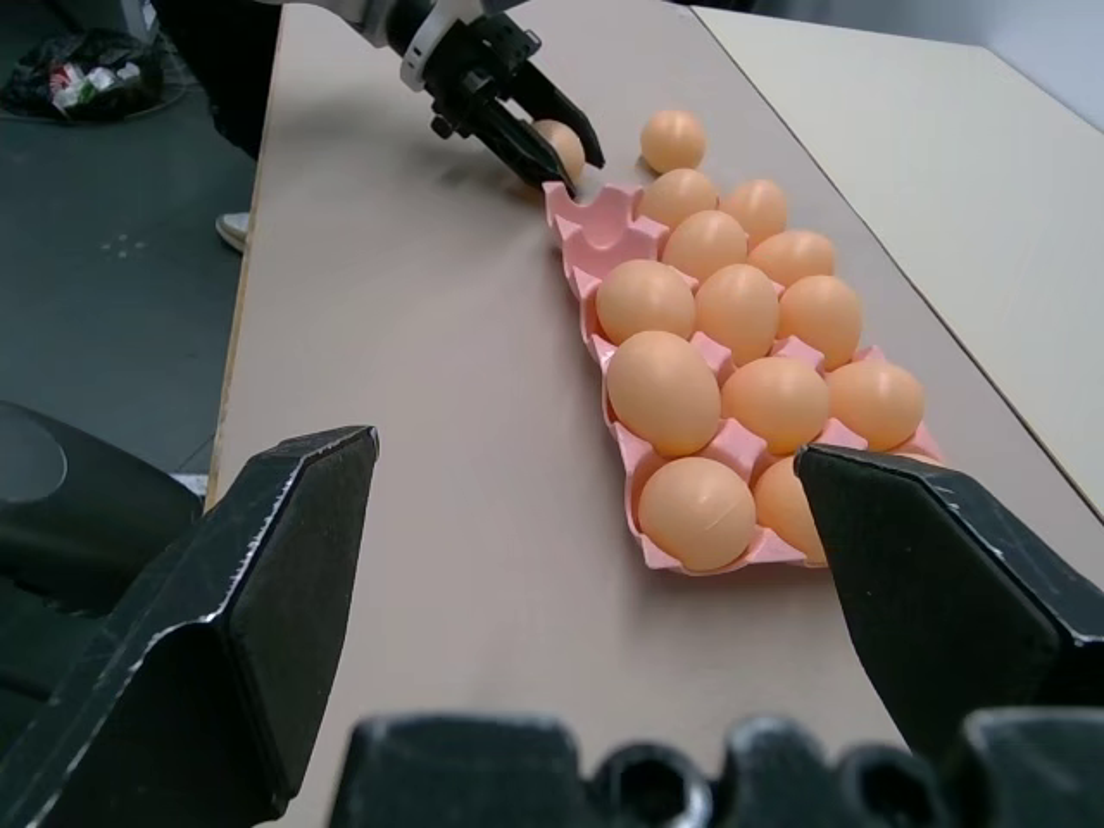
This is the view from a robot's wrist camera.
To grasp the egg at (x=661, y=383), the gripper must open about 4.7 centimeters.
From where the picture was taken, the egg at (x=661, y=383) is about 24.6 centimeters away.
